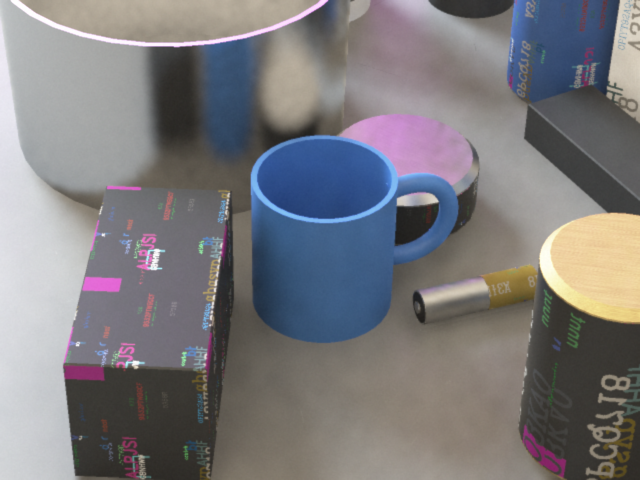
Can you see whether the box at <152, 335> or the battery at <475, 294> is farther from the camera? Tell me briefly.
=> Probably the battery.
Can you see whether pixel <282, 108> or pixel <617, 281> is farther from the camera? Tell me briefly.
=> Probably pixel <282, 108>.
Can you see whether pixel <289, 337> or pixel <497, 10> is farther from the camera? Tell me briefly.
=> Probably pixel <497, 10>.
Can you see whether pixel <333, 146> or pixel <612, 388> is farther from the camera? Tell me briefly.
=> Probably pixel <333, 146>.
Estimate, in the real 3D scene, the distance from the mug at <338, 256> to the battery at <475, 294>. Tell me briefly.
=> They're about 0.085 m apart.
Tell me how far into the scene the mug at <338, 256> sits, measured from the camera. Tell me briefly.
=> 0.801 m, roughly.
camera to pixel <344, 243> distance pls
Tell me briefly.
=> Depth: 0.796 m.
